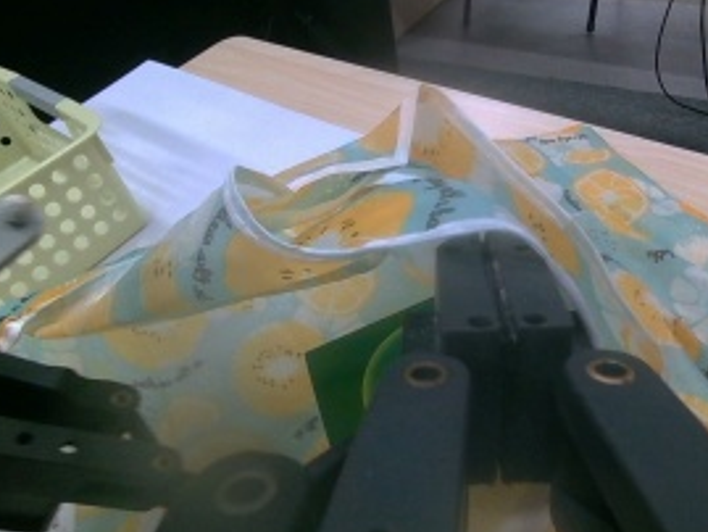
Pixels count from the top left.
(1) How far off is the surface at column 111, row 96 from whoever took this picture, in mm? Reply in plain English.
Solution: The surface at column 111, row 96 lies at roughly 588 millimetres from the camera.
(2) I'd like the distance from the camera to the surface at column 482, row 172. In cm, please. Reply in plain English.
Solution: The surface at column 482, row 172 appears at a camera distance of 15.9 centimetres.
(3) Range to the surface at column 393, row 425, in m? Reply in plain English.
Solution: The surface at column 393, row 425 appears at a camera distance of 0.061 metres.
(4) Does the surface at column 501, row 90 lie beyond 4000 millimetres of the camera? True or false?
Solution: false
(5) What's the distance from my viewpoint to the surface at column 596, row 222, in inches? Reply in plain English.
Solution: The surface at column 596, row 222 appears at a camera distance of 12.4 inches.
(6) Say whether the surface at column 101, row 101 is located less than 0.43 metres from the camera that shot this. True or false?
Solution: false
